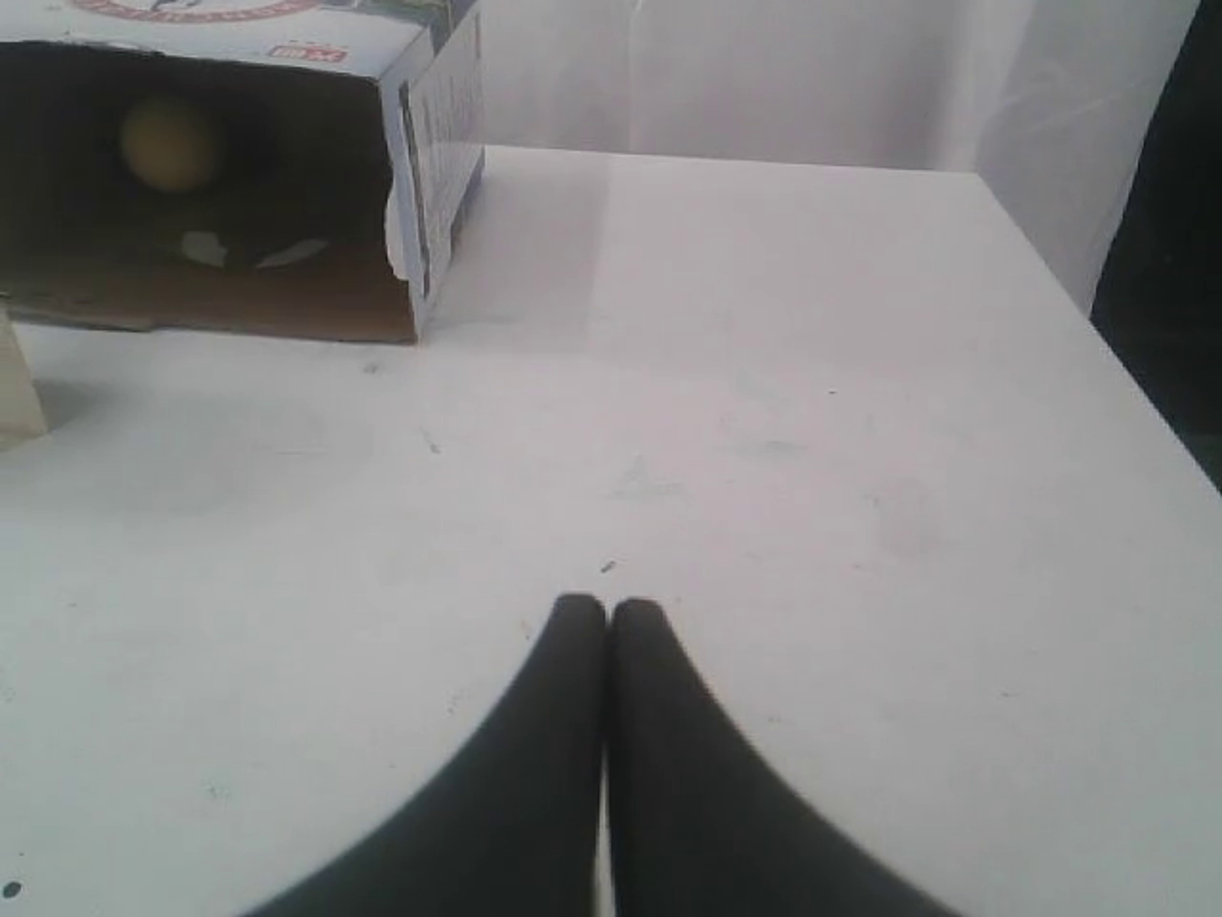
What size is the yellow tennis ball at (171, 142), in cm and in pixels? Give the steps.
True size ≈ 5.6 cm
Opposite edges: (171, 98), (171, 193)
Size in the image = 193 − 98 = 95 px
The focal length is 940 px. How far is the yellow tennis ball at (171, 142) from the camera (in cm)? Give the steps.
Distance = focal length × true size / size in the image = 940 × 5.6 / 95 = 55.4 cm
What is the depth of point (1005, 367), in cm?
47.8
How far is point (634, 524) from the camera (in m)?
0.370
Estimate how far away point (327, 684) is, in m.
0.301
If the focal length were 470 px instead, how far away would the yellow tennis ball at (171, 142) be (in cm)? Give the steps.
Distance = focal length × true size / size in the image = 470 × 5.6 / 95 = 27.7 cm
